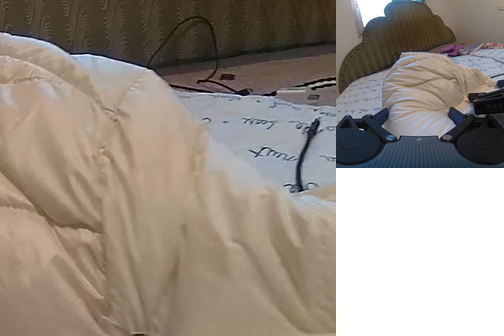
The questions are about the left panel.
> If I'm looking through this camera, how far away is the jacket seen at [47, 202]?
5.8 in
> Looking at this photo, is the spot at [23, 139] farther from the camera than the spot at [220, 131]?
No
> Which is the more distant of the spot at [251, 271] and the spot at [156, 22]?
The spot at [156, 22]
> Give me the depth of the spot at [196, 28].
39.7 in
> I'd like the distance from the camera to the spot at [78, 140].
6.0 in
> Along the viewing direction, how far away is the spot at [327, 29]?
43.6 in
